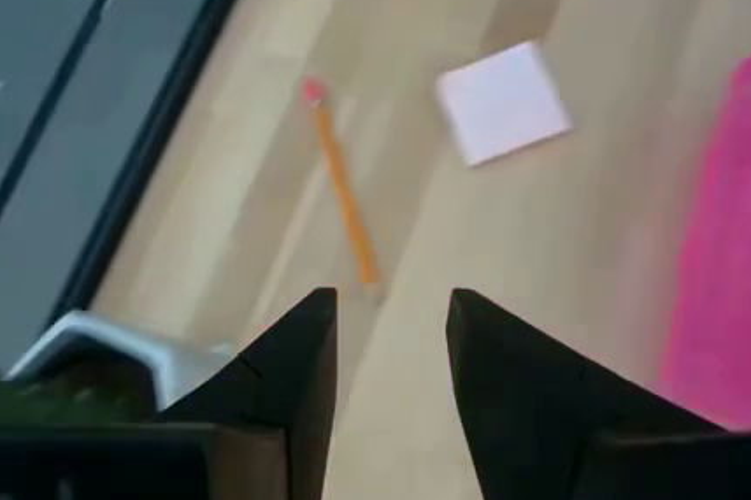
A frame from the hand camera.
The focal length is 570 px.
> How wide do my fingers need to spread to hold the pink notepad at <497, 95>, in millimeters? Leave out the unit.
79
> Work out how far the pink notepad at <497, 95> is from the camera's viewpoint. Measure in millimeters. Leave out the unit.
420
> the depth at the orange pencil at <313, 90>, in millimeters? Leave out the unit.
482
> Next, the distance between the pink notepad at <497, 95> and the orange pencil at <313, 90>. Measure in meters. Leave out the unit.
0.153
